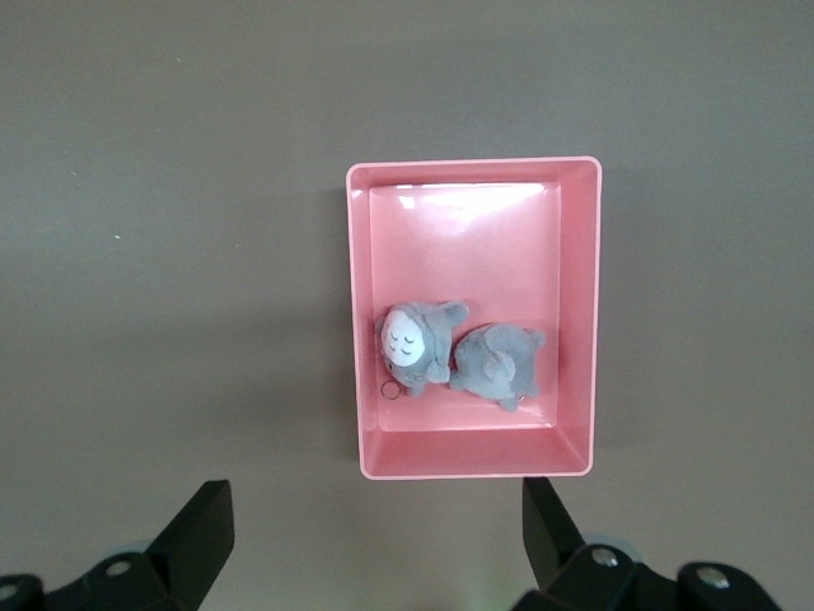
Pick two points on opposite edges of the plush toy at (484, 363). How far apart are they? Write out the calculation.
True size ≈ 8.4 cm
Edges: (456, 359), (533, 370)
Size in the image = √((533 − 456)² + (370 − 359)²) = 78 px
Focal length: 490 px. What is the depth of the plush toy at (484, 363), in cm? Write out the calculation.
Depth = focal length × true size / size in the image = 490 × 8.4 / 78 = 52.8 cm
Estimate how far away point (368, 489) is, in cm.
62.5
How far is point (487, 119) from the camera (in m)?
0.548
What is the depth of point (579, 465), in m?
0.514
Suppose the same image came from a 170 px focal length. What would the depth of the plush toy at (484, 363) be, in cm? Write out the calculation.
Depth = focal length × true size / size in the image = 170 × 8.4 / 78 = 18.3 cm
